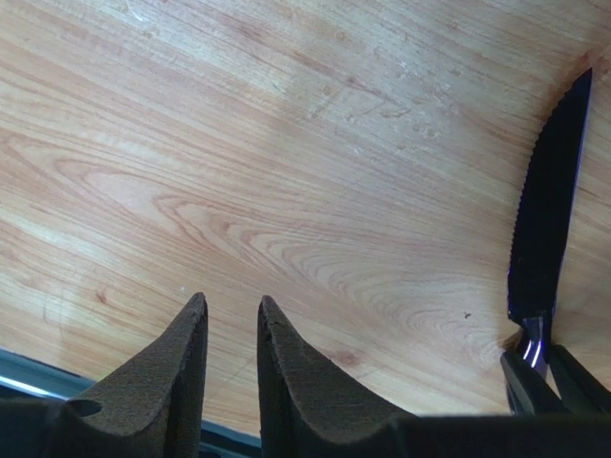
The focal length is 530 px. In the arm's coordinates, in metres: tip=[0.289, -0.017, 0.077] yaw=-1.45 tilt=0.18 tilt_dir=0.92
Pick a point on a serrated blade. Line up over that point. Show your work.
Serrated blade: pixel (545, 203)
Going straight down, the gripper lands at: (259, 163)
Gap right in the image ≈ 0.106 m
Gap up in the image ≈ -0.006 m
Image right, in the arm's axes = (cos(yaw), sin(yaw)) = (cos(-1.45), sin(-1.45)) = (0.121, -0.993)
Image up, in the arm's axes = (-sin(yaw), cos(yaw)) = (0.993, 0.121)
Move = gap right · image right + gap up · image up = 0.106 · (0.121, -0.993) + (-0.006) · (0.993, 0.121) = (0.007, -0.106) m
New position = tip + move = (0.289, -0.017) + (0.007, -0.106) = (0.296, -0.123) m
Distance to move = √(0.007² + (-0.106)²) = 0.106 m
Lined up before the move (within 0.02 m)? 0.106 ≥ 0.02, so no
